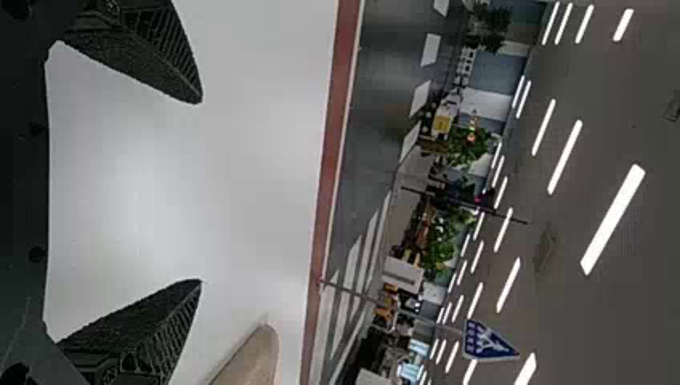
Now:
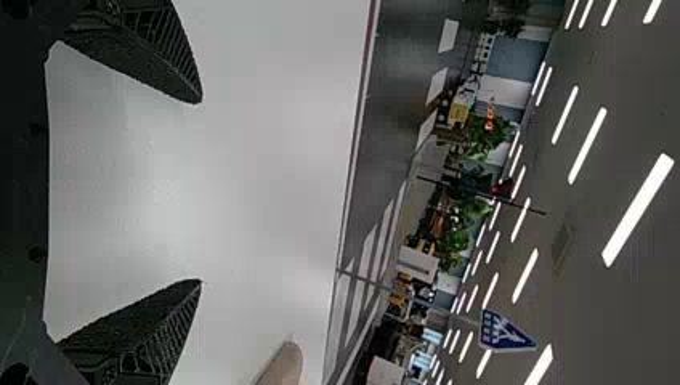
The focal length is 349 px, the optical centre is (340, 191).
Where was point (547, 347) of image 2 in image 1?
[531, 356]
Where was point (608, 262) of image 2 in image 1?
[587, 270]
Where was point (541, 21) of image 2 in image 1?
[519, 37]
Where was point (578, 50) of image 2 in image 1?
[554, 65]
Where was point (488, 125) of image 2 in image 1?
[470, 137]
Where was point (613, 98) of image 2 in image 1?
[587, 111]
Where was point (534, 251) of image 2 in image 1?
[517, 260]
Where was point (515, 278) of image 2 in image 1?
[499, 287]
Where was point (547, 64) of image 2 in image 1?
[526, 78]
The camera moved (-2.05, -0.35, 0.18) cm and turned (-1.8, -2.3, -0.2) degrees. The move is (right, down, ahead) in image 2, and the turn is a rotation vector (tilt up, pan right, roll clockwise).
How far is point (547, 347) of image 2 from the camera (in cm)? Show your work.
In image 1: (531, 356)
Lens distortion: small
Without the rotation = (531, 356) rotated by (1.8, 2.3, 0.2) degrees = (546, 347)
Disparity in x = 546 - 547 = -1 px, too small to triangulate
Depth by eye ≈ 444.8 cm
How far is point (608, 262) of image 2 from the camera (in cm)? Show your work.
In image 1: (587, 270)
Lens distortion: small
Without the rotation = (587, 270) rotated by (1.8, 2.3, 0.2) degrees = (607, 262)
Disparity in x = 607 - 608 = -1 px, too small to triangulate
Depth by eye ≈ 359.7 cm
